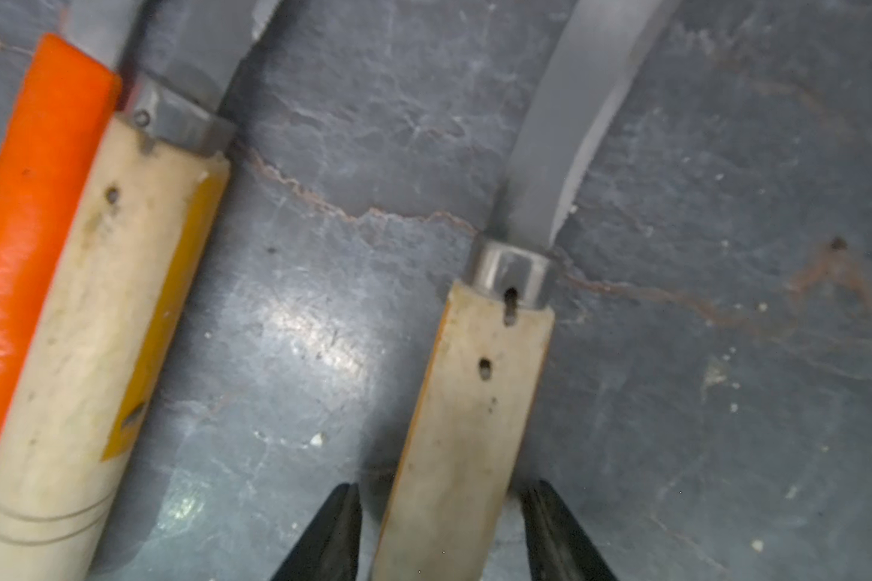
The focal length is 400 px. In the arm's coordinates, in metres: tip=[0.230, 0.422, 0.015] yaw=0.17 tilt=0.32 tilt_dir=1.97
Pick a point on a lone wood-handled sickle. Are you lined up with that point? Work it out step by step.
Lone wood-handled sickle: pixel (481, 389)
Going straight down, the gripper lands at: (448, 495)
Offset right in the picture ≈ 0.007 m
Offset up in the picture ≈ 0.035 m
Picture right, in the arm's axes = (cos(yaw), sin(yaw)) = (cos(0.17), sin(0.17)) = (0.986, 0.169)
Picture up, in the arm's axes = (-sin(yaw), cos(yaw)) = (-0.169, 0.986)
Move = offset right × picture right + offset up × picture up = 0.007 × (0.986, 0.169) + 0.035 × (-0.169, 0.986) = (0.001, 0.036) m
New position = tip + move = (0.230, 0.422) + (0.001, 0.036) = (0.231, 0.458) m
Length of the move = √(0.001² + 0.036²) = 0.036 m
Lined up (within 0.02 m)? 0.036 ≥ 0.02, so no
